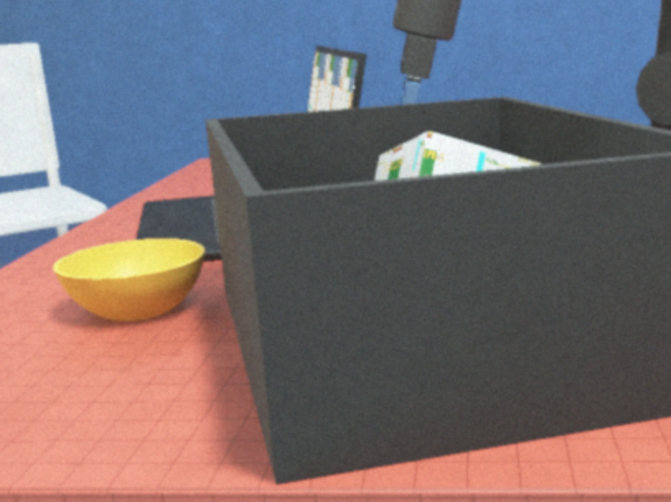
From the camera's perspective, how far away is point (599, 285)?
1.688 feet

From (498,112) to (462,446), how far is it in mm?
453

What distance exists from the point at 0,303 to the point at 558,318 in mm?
604

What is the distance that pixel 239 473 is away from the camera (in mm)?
523

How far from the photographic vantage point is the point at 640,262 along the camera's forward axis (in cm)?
51.6

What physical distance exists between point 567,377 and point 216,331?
13.69 inches

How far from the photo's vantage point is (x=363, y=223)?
47.8 centimetres

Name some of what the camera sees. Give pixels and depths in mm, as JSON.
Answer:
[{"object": "bowl", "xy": [132, 290], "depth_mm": 775}]

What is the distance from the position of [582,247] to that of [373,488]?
185 mm

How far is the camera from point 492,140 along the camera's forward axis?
89.1 cm

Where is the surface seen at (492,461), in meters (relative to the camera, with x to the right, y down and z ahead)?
(0.093, 0.125, 0.511)

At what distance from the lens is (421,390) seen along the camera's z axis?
509 millimetres

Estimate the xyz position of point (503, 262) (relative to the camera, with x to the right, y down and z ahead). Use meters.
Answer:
(0.096, 0.006, 0.499)

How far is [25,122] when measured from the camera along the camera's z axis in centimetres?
249.3

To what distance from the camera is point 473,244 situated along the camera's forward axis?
49.3cm
